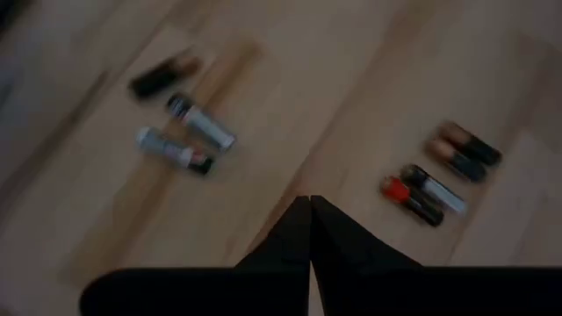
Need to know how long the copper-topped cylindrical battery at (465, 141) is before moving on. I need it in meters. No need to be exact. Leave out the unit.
0.05
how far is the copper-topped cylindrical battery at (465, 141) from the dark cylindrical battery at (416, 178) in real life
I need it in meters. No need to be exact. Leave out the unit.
0.05
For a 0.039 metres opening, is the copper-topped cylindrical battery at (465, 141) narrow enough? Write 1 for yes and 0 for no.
1
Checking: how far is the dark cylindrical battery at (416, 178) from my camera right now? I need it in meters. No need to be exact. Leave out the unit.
0.20
